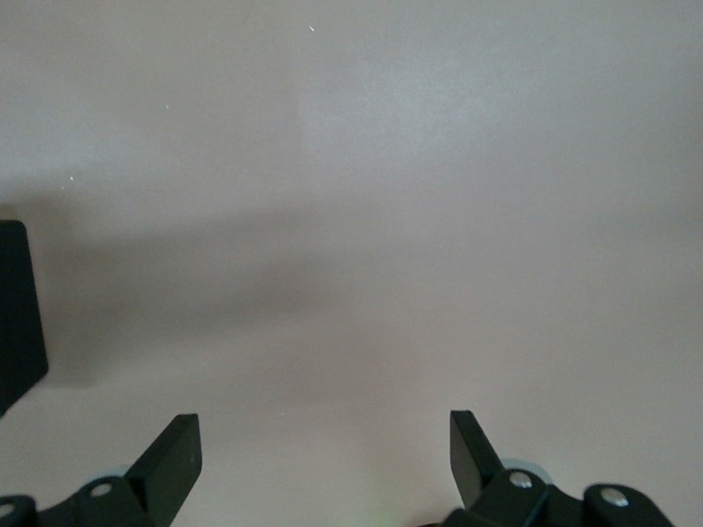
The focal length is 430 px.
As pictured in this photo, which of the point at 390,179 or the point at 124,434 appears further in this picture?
the point at 124,434

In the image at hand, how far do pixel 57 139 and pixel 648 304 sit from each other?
32.07 inches

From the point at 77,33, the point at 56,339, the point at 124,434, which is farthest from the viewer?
the point at 124,434

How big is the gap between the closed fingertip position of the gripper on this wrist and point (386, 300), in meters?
0.424

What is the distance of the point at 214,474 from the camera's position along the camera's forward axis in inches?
25.52

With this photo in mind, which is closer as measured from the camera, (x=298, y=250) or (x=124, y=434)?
(x=298, y=250)

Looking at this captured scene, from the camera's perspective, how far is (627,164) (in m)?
0.545

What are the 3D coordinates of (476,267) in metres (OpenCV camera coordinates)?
(0.165, 0.003, 0.575)

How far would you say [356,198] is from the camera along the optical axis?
549 millimetres

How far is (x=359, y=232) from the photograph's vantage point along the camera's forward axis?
0.561 meters

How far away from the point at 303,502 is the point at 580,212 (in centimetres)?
59.2

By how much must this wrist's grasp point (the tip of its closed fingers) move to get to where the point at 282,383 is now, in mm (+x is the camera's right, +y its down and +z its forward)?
(-92, 111, 449)

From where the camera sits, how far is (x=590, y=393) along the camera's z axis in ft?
2.053

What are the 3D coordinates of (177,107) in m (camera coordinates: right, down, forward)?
(-0.217, -0.194, 0.518)

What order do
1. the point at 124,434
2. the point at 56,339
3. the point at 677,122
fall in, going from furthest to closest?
the point at 124,434
the point at 56,339
the point at 677,122

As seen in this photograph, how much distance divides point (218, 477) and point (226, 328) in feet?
0.811

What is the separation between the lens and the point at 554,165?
0.544m

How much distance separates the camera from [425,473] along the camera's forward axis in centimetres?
65.5

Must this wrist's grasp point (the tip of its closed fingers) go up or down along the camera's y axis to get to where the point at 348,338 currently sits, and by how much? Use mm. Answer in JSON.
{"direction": "down", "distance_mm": 43}

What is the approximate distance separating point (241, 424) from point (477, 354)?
0.361m

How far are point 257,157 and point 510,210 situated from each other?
0.333 metres

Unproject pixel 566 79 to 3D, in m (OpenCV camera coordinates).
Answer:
(0.261, -0.229, 0.519)

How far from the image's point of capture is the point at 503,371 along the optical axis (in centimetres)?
61.4

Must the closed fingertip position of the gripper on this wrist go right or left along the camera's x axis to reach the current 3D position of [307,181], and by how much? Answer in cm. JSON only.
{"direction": "left", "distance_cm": 4.9}

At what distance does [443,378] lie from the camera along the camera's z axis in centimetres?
61.5

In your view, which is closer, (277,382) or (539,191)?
(539,191)

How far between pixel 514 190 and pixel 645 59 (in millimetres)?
216
